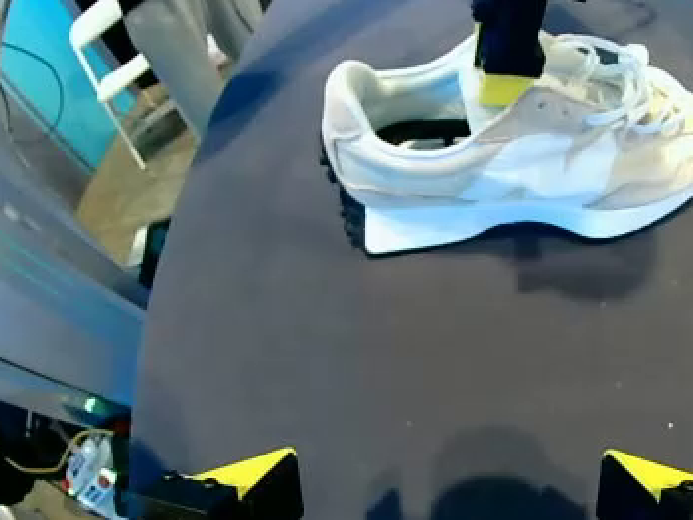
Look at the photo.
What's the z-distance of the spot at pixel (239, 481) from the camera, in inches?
About 3.3in.
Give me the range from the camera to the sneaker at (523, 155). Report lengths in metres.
About 0.205m.
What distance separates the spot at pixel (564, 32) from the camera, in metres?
About 0.360m.
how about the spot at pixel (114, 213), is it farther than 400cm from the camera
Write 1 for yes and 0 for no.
0
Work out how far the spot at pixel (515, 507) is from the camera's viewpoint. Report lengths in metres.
About 0.189m.
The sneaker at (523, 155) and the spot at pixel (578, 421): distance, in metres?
About 0.155m.
